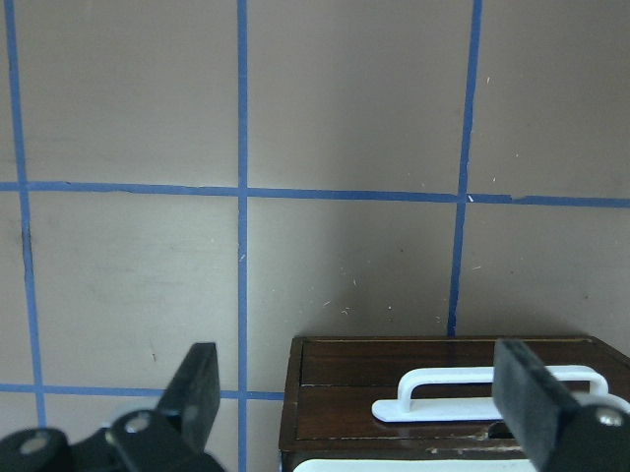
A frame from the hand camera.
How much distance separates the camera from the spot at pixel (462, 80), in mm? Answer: 486 mm
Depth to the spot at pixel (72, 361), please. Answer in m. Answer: 0.533 m
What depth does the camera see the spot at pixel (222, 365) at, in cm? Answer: 53.4 cm
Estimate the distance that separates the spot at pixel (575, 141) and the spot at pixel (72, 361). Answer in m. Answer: 0.617 m
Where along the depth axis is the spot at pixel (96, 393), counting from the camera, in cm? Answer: 53.9 cm
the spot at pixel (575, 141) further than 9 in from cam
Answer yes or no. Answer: Yes
